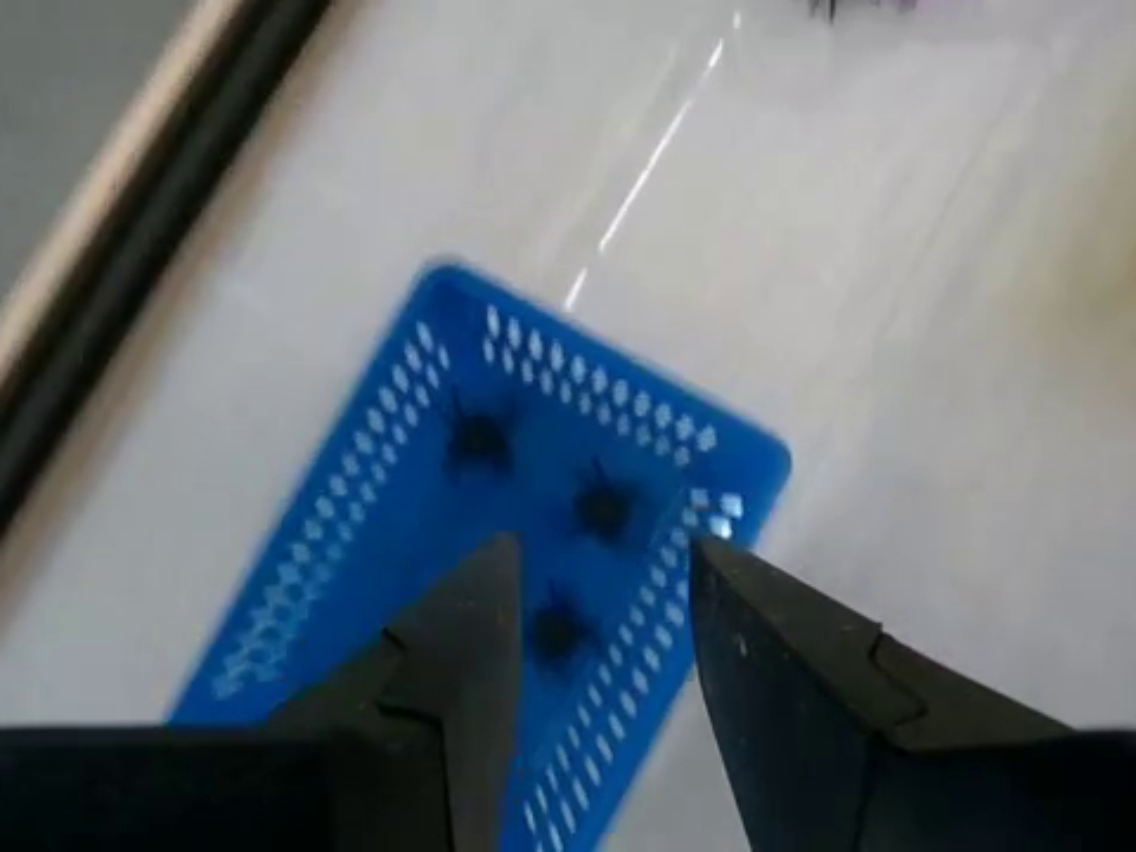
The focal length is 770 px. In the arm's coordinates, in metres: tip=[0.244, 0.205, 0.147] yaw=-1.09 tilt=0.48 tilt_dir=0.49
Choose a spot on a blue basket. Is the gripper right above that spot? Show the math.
Blue basket: pixel (614, 434)
Spot straight below the gripper: (574, 547)
Error right in the picture ≈ 0.012 m
Error up in the picture ≈ 0.036 m
Picture right, in the arm's axes = (cos(yaw), sin(yaw)) = (cos(-1.09), sin(-1.09)) = (0.462, -0.887)
Picture up, in the arm's axes = (-sin(yaw), cos(yaw)) = (0.887, 0.462)
Move = error right × picture right + error up × picture up = 0.012 × (0.462, -0.887) + 0.036 × (0.887, 0.462) = (0.037, 0.006) m
New position = tip + move = (0.244, 0.205) + (0.037, 0.006) = (0.281, 0.211) m
Distance to move = √(0.037² + 0.006²) = 0.037 m
Lined up (within 0.02 m)? 0.037 ≥ 0.02, so no
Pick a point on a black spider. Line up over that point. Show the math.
Black spider: pixel (562, 630)
Spot straight below the gripper: (574, 547)
Error right in the picture ≈ -0.004 m
Error up in the picture ≈ -0.027 m
Picture right, in the arm's axes = (cos(yaw), sin(yaw)) = (cos(-1.09), sin(-1.09)) = (0.462, -0.887)
Picture up, in the arm's axes = (-sin(yaw), cos(yaw)) = (0.887, 0.462)
Move = error right × picture right + error up × picture up = -0.004 × (0.462, -0.887) + (-0.027) × (0.887, 0.462) = (-0.026, -0.009) m
New position = tip + move = (0.244, 0.205) + (-0.026, -0.009) = (0.218, 0.196) m
Distance to move = √((-0.026)² + (-0.009)²) = 0.028 m
Already lined up (within 0.02 m)? 0.028 ≥ 0.02, so no
